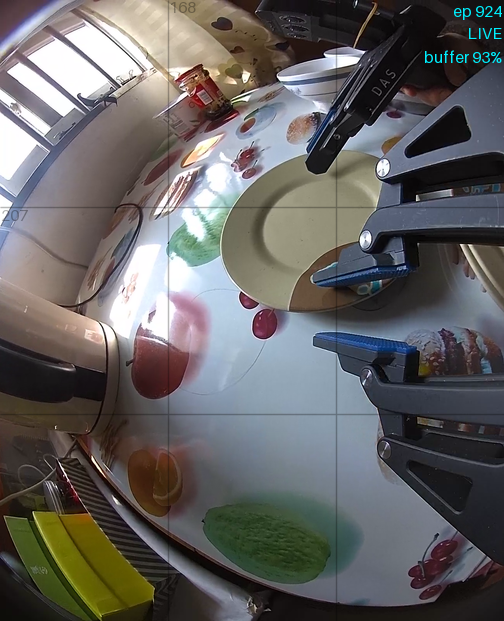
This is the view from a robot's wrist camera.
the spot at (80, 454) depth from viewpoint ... 23.0 centimetres
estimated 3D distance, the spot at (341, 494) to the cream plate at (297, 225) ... 17.7 centimetres
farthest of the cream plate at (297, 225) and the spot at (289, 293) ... the cream plate at (297, 225)
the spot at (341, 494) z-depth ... 9.9 centimetres
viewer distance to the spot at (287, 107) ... 26.8 centimetres
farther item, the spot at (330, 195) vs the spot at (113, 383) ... the spot at (113, 383)
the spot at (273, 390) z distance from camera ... 13.9 centimetres
